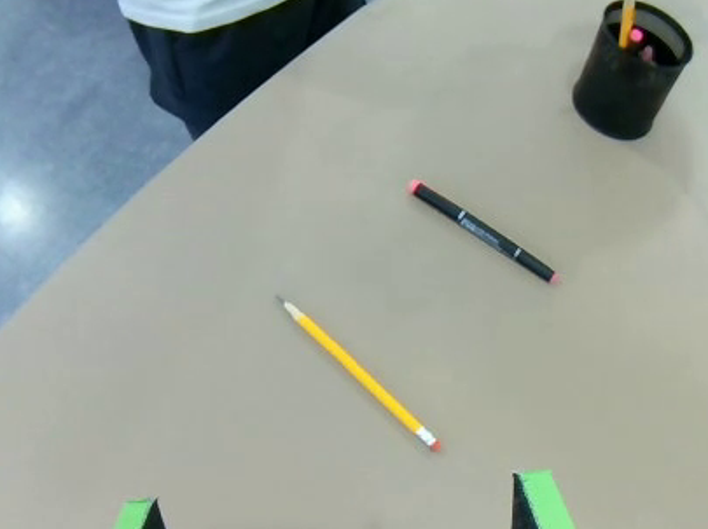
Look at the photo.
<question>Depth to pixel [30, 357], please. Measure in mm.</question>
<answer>450 mm.</answer>
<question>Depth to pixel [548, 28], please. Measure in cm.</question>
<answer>59.9 cm.</answer>
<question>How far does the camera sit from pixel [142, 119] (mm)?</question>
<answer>1733 mm.</answer>
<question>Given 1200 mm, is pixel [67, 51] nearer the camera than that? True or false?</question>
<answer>False.</answer>
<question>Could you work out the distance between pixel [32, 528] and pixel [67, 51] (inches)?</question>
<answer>73.7 in.</answer>
